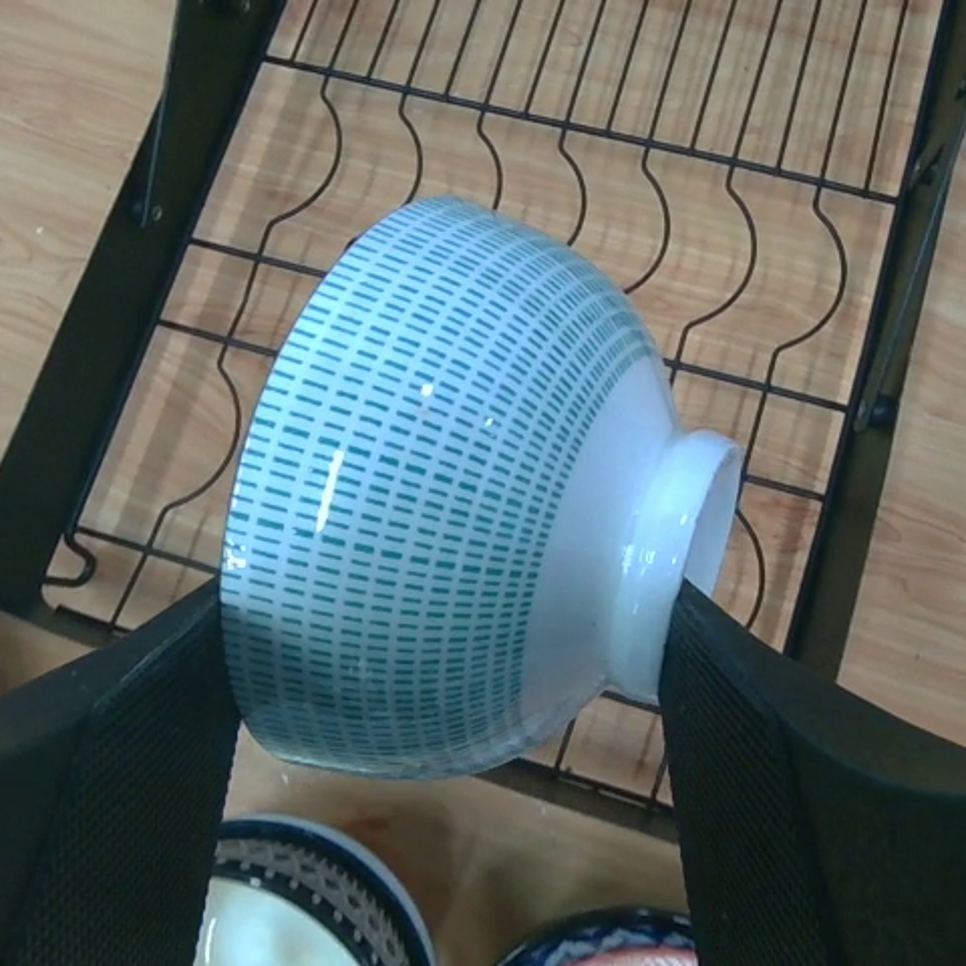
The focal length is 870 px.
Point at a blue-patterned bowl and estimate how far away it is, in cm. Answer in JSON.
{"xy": [484, 504], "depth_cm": 12.0}
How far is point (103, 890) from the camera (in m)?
0.085
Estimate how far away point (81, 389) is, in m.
0.328
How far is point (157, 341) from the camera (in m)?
0.377
